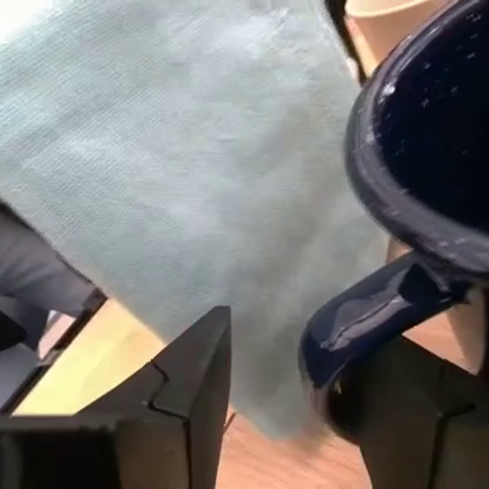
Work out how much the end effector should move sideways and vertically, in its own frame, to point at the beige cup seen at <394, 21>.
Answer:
Right: 5.6 centimeters, then up: 8.2 centimeters
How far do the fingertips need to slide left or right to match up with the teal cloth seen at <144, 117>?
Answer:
Left: 3.7 centimeters
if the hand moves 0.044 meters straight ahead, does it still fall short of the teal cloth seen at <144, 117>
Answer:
Nope
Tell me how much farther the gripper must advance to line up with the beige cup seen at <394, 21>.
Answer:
13.1 centimeters
